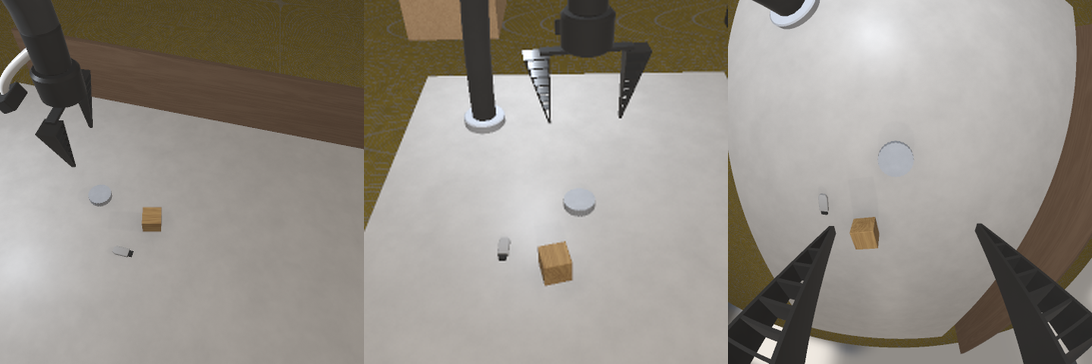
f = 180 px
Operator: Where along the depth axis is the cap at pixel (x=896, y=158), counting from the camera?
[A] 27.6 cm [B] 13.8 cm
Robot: [A] 27.6 cm
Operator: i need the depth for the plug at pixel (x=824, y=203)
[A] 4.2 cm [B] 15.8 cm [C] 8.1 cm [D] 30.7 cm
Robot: [D] 30.7 cm
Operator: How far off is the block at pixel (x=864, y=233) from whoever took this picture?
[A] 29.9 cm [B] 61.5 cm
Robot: [A] 29.9 cm
